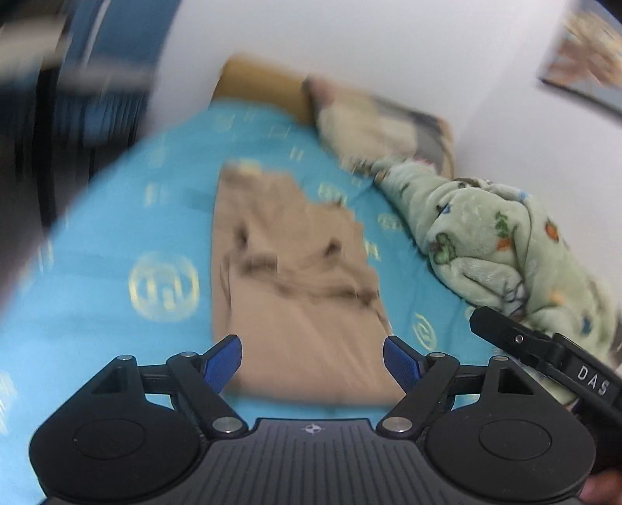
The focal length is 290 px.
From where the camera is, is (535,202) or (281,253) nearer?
(281,253)

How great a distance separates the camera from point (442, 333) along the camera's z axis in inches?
18.61

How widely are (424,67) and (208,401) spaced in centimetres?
143.1

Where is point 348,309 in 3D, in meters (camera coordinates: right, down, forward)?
(0.045, 0.049, 0.365)

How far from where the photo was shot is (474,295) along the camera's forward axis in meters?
0.56

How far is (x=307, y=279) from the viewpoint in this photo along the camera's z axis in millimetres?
379

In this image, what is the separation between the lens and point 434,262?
600mm

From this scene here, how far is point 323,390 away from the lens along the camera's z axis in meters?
0.27

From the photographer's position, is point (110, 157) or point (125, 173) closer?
point (125, 173)

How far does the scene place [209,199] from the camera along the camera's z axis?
0.43 m

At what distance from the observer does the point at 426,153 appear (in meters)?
1.04

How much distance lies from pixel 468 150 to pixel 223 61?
118.9 cm

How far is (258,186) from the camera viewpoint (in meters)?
0.41

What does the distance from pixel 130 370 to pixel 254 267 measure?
0.926ft

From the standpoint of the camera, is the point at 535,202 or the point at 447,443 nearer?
the point at 447,443

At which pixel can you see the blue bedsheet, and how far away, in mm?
(117, 310), 236 mm

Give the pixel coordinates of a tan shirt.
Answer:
(299, 295)

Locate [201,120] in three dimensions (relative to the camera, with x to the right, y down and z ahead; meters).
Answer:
(-0.308, -0.413, 0.676)

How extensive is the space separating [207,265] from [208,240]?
0.05m
